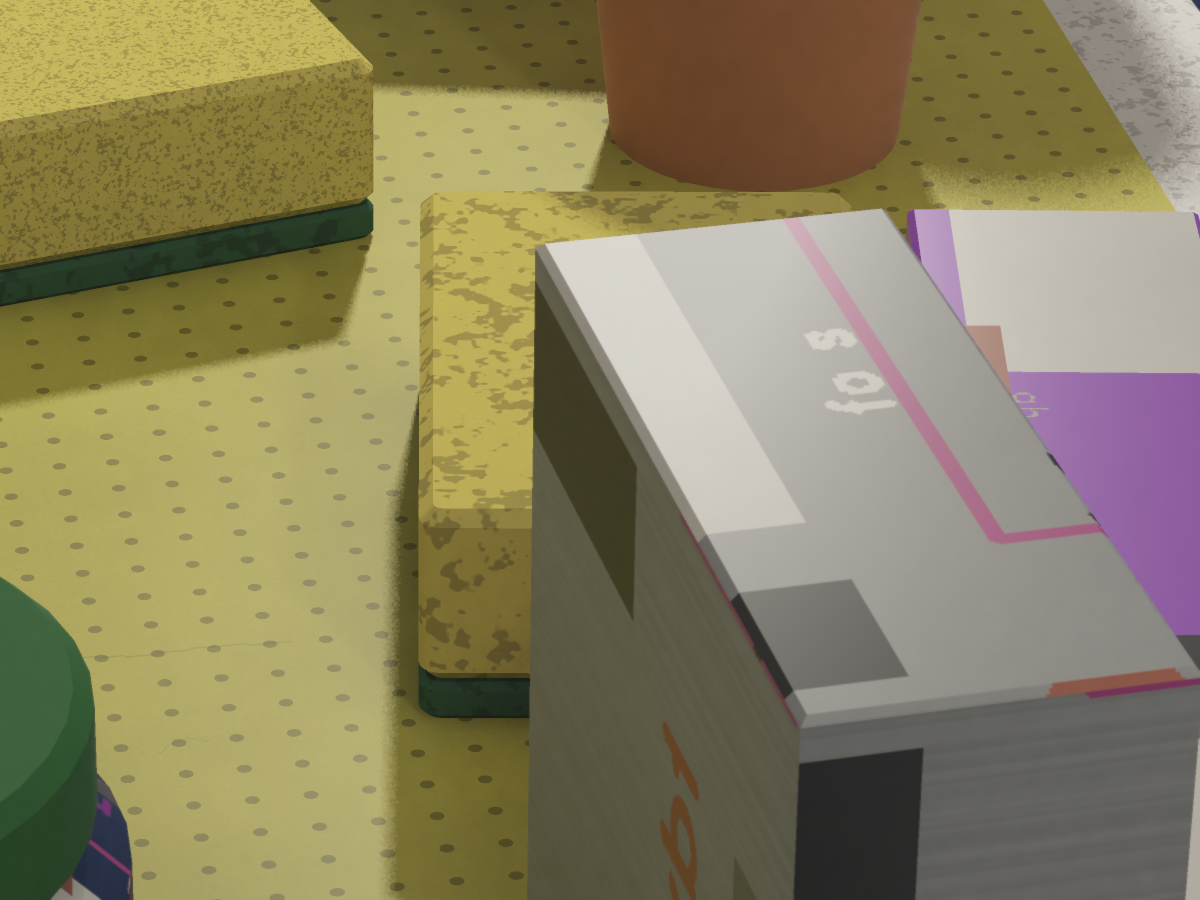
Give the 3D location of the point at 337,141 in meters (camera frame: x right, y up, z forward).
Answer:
(-0.043, 0.050, 0.890)

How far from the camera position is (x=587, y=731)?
0.55 metres

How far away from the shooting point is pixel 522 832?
2.451ft

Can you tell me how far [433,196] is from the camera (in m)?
0.84

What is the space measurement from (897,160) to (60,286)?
148mm

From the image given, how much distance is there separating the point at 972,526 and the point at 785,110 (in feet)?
1.37

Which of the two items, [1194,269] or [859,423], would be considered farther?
[1194,269]

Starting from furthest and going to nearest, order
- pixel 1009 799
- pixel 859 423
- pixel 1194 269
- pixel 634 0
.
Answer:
pixel 634 0, pixel 1194 269, pixel 859 423, pixel 1009 799

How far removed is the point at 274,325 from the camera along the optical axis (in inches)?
34.44

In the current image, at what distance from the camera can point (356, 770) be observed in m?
0.76

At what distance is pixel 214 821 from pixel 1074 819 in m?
0.28

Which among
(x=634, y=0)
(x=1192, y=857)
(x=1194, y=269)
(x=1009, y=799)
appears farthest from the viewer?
(x=634, y=0)

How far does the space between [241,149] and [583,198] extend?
70mm

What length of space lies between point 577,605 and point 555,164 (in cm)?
38.6

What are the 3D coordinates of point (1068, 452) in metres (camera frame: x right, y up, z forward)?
(0.056, 0.000, 0.655)

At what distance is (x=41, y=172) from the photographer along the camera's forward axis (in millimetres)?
869

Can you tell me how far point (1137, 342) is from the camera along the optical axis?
26.78 inches

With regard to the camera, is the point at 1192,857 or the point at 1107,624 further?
the point at 1192,857

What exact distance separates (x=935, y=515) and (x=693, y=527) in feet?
0.07

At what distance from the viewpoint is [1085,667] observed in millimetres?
477

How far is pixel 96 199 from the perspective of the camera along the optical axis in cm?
87.6

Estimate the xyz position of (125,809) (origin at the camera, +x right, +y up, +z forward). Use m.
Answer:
(-0.065, -0.049, 0.750)
